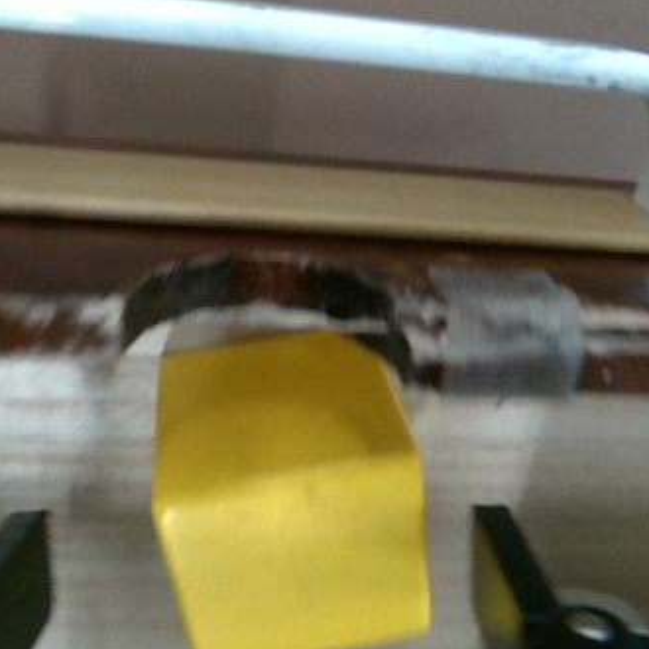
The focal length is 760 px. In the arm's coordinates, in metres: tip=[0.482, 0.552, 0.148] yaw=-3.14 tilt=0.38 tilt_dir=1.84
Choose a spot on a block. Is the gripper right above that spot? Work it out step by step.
Block: at (294, 490)
Going straight down, the gripper lands at: (263, 526)
Offset right in the picture ≈ 0.006 m
Offset up in the picture ≈ 0.029 m
Picture right, in the arm's axes = (cos(yaw), sin(yaw)) = (cos(-3.14), sin(-3.14)) = (-1.000, -0.002)
Picture up, in the arm's axes = (-sin(yaw), cos(yaw)) = (0.002, -1.000)
Move = offset right × picture right + offset up × picture up = 0.006 × (-1.000, -0.002) + 0.029 × (0.002, -1.000) = (-0.006, -0.029) m
Goal = tip + move = (0.482, 0.552) + (-0.006, -0.029) = (0.476, 0.523) m
Distance to move = √((-0.006)² + (-0.029)²) = 0.030 m
Lined up (within 0.02 m)? 0.030 ≥ 0.02, so no
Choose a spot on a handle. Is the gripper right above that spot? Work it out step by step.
Handle: at (231, 20)
Going straight down, the gripper lands at: (263, 526)
Offset right in the picture ≈ -0.001 m
Offset up in the picture ≈ 0.106 m
Picture right, in the arm's axes = (cos(yaw), sin(yaw)) = (cos(-3.14), sin(-3.14)) = (-1.000, -0.002)
Picture up, in the arm's axes = (-sin(yaw), cos(yaw)) = (0.002, -1.000)
Move = offset right × picture right + offset up × picture up = -0.001 × (-1.000, -0.002) + 0.106 × (0.002, -1.000) = (0.001, -0.106) m
Goal = tip + move = (0.482, 0.552) + (0.001, -0.106) = (0.483, 0.446) m
Distance to move = √(0.001² + (-0.106)²) = 0.106 m
Lined up (within 0.02 m)? 0.106 ≥ 0.02, so no
